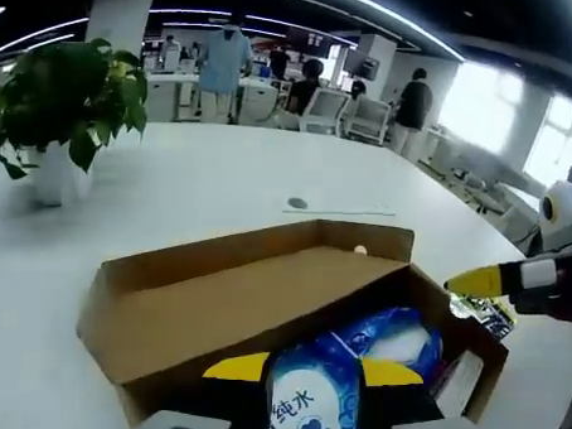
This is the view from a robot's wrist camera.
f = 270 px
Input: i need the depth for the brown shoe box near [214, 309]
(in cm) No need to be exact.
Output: 20
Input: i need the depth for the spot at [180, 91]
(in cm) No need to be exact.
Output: 285
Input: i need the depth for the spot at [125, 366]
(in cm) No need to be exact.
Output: 12
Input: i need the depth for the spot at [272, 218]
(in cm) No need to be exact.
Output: 45
